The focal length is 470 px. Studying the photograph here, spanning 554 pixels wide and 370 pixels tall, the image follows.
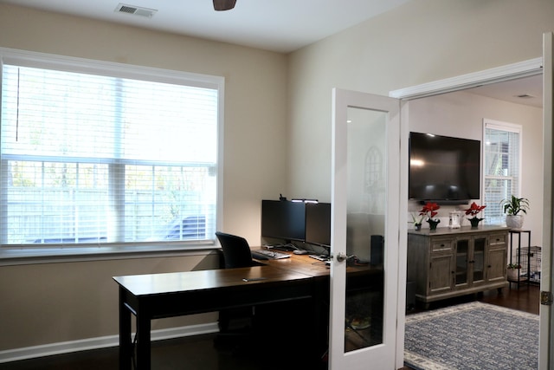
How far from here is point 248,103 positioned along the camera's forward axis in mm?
4715

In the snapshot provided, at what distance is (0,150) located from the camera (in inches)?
145

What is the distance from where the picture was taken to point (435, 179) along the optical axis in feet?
18.8

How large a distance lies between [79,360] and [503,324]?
3.95 meters

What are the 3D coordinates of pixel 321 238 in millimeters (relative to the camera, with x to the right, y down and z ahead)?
(384, 462, 4020)

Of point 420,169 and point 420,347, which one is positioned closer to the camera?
point 420,347

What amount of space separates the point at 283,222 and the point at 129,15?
2.27 metres

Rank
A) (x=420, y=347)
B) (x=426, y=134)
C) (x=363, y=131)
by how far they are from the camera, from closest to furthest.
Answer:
(x=363, y=131), (x=420, y=347), (x=426, y=134)

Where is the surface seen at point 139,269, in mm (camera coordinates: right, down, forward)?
(-1222, 748, 4160)

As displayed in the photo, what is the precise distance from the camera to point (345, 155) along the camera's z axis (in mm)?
3193

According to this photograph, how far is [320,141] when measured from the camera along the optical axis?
14.5 ft

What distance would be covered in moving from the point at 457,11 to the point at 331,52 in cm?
140

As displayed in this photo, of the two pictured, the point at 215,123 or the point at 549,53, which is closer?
the point at 549,53

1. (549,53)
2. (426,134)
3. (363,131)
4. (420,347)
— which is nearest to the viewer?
(549,53)

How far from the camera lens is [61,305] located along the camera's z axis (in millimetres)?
3855

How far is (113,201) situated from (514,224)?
5.18m

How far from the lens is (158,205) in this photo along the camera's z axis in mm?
4285

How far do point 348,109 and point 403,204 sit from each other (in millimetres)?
855

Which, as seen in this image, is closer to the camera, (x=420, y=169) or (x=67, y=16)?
(x=67, y=16)

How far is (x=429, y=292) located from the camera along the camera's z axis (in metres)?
5.14

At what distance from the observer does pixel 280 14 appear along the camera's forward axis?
3.78 meters

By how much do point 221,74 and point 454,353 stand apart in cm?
325

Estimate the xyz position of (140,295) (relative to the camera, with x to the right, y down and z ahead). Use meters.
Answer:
(-0.74, 0.60, 2.53)
